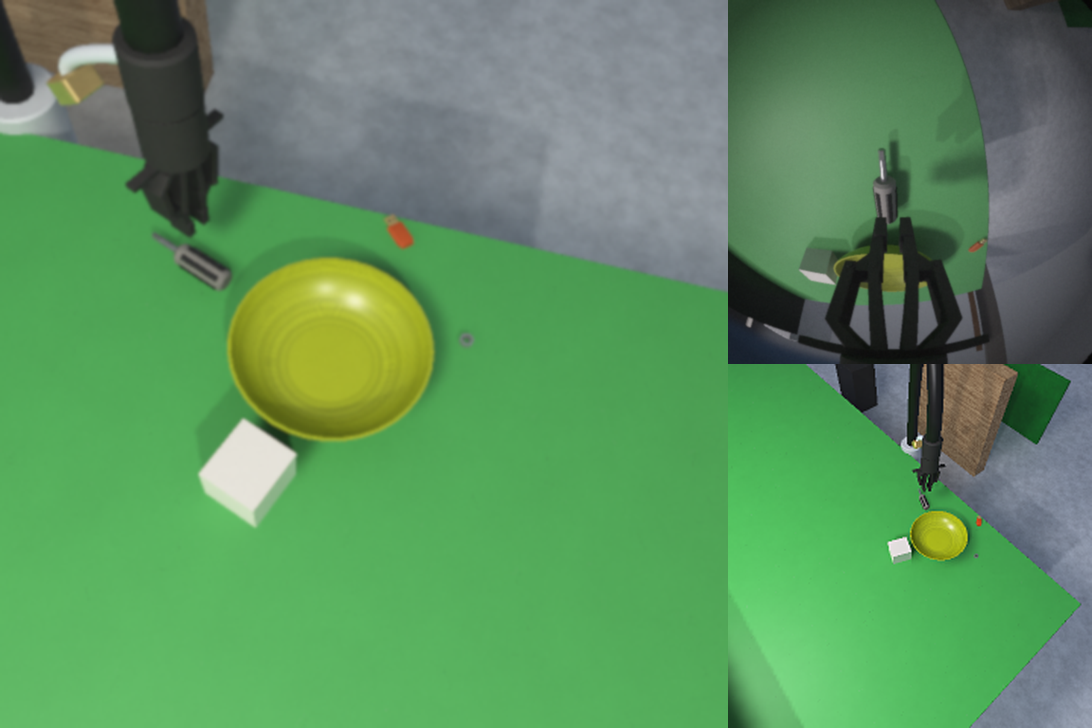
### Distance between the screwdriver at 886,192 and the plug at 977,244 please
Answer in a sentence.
I'd say 8.4 inches.

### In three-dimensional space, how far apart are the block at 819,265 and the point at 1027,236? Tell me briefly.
Close to 104.7 inches.

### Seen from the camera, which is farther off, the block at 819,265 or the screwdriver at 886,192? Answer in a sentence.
It's the block.

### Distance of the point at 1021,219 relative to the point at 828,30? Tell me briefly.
Roughly 86.4 inches.

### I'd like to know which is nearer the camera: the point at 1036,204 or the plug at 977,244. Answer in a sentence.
The plug at 977,244 is nearer the lens.

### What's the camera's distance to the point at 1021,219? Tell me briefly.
Around 64.7 inches.

